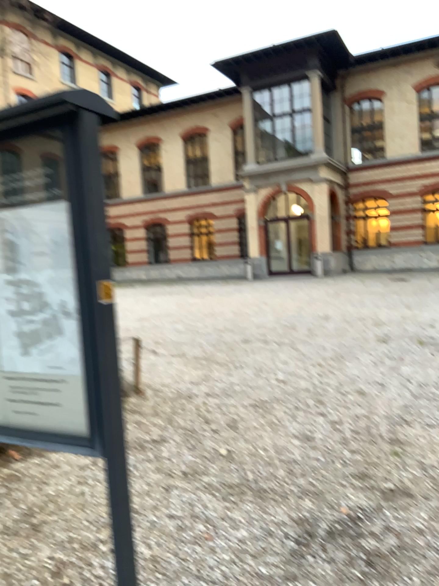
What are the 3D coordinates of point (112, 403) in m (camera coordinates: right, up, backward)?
(-0.35, -0.38, -1.60)

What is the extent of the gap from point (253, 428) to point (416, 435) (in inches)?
48.9

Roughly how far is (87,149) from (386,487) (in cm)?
261

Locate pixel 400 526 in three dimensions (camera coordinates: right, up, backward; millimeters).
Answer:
(954, -1259, -2578)

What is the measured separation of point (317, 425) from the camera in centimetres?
399

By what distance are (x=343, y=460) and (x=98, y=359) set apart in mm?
2365

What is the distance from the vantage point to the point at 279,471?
10.6 ft

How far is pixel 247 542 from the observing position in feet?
8.13

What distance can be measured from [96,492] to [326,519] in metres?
1.41

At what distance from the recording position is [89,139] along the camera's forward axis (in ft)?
5.20

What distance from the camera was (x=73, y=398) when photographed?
1686 mm

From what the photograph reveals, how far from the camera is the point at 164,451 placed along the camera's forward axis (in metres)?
3.61

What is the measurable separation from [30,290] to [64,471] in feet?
6.90

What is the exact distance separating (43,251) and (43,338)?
1.01ft

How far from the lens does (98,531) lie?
2.62 meters

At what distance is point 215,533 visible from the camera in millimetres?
2570

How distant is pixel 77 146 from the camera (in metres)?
1.56

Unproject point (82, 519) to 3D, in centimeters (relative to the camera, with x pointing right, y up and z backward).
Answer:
(-76, -131, -275)
